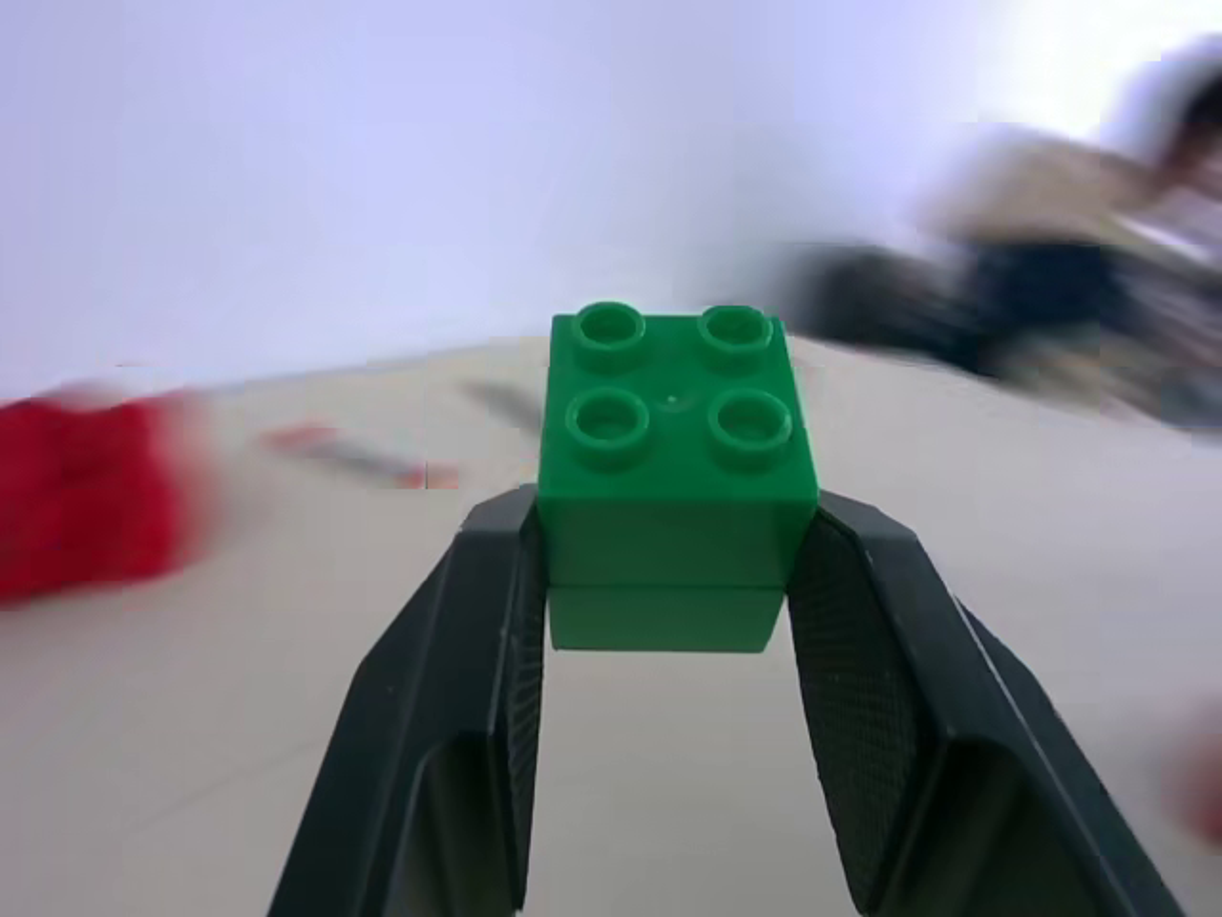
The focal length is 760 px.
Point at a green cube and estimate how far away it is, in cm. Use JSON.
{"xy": [673, 470], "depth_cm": 8.7}
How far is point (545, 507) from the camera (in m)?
0.086
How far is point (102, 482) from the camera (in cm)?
33.0
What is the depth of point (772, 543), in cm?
9.1
